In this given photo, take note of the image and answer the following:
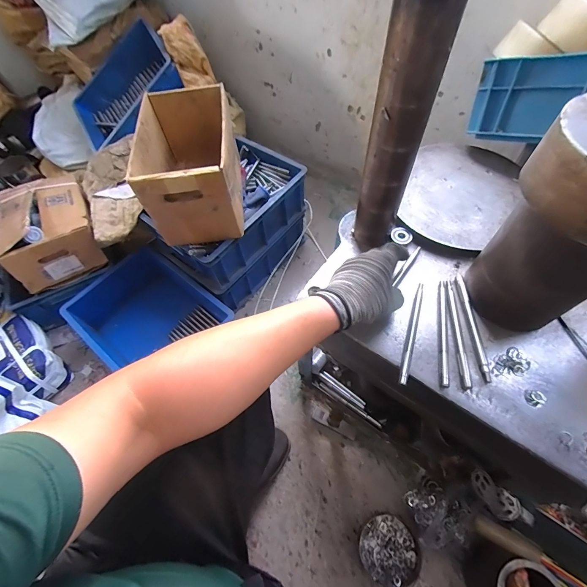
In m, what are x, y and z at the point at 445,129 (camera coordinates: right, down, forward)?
(0.440, -0.474, 0.921)

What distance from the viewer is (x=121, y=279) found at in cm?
93.7

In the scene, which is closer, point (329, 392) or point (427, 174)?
point (427, 174)

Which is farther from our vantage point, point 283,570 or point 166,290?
point 166,290

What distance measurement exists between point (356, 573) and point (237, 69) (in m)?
1.612

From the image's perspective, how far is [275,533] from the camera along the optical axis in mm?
709

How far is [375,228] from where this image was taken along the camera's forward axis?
0.515m

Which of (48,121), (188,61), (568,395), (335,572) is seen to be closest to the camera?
(568,395)

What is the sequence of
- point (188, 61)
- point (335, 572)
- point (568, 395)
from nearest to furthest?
point (568, 395) → point (335, 572) → point (188, 61)

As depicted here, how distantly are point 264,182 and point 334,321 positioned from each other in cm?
66.8

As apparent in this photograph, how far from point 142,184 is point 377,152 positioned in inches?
17.59

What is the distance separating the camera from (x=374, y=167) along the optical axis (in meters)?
0.423

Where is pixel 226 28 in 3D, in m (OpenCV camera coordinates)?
(-0.236, -0.936, 1.119)

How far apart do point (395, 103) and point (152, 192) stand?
478 mm

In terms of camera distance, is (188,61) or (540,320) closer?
(540,320)

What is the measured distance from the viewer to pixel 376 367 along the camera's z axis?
2.540 ft

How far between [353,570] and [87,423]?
2.280 feet

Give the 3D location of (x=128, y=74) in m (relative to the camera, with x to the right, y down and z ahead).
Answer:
(-0.593, -0.785, 1.138)

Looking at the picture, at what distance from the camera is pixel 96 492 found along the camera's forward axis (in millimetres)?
255

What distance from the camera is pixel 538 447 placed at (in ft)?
1.267

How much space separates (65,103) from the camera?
123.0cm

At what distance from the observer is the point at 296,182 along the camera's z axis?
2.868 ft

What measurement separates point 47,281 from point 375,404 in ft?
3.023
